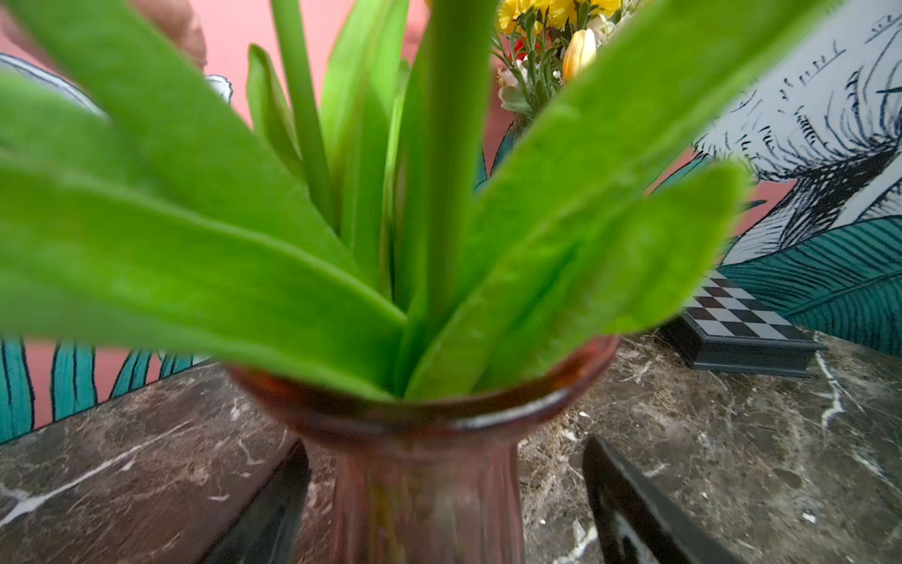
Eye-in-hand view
Which direction and how far sideways to align the fingertips with the checkered board at (728, 333), in centimeters? Just the number. Count right as positive.
32.3
Forward distance along the gripper's pointing direction, fingertips to the checkered board at (728, 333), in centimeters? Just the number.
22.7
